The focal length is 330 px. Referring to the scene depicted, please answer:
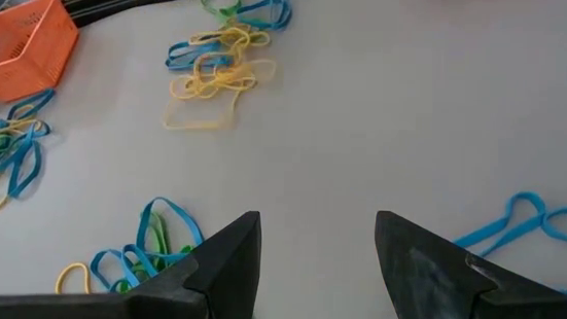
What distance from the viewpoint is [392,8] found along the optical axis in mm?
341

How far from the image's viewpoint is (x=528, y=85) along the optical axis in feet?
0.809

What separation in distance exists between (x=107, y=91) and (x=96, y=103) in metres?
0.020

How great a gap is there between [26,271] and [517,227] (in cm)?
38.2

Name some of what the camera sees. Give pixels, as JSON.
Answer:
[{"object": "blue band", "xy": [531, 228]}]

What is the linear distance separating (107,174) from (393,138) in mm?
269

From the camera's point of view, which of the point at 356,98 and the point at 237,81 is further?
the point at 237,81

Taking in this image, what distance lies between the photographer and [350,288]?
0.671 feet

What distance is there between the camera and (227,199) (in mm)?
270

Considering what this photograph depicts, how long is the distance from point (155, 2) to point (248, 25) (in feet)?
0.653

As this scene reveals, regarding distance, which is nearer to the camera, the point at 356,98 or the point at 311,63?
the point at 356,98

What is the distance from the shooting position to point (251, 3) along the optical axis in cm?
42.3

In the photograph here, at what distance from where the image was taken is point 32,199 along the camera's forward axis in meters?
0.340

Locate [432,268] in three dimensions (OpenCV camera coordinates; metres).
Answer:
(0.032, 0.023, 0.070)

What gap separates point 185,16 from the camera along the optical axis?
0.451 metres

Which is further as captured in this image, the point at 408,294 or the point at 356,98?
the point at 356,98

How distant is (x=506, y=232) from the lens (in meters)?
0.195

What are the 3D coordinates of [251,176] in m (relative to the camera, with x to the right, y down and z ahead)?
(-0.026, 0.014, 0.275)
